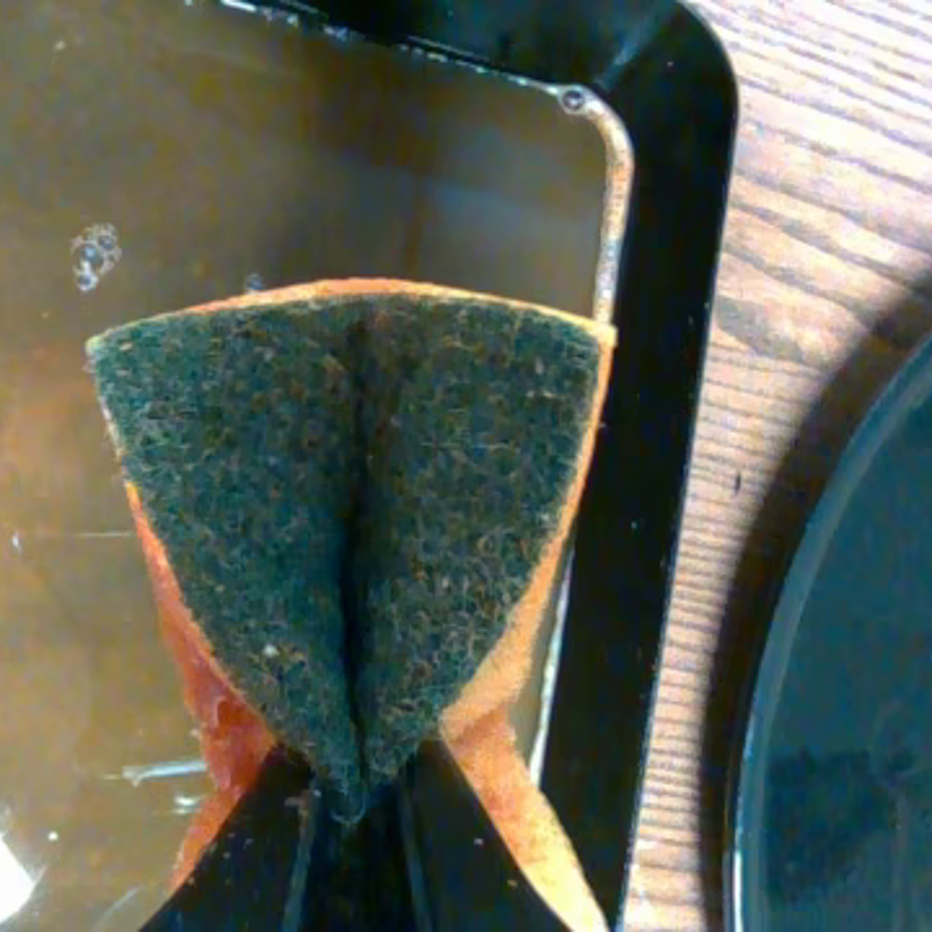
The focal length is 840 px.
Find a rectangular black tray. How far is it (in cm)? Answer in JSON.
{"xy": [622, 47], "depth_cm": 19.4}
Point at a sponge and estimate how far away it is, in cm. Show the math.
Pixel: (353, 418)
Endpoints: (342, 814), (351, 281)
Span in the image = sqrt((351 - 342)^2 + (814 - 281)^2) = 533 px
Real span ≈ 5.5 cm
Depth = focal length * real span / span in the image = 840 * 5.5 / 533 = 8.7 cm
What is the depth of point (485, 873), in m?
0.061
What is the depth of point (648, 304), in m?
0.199
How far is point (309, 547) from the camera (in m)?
0.086
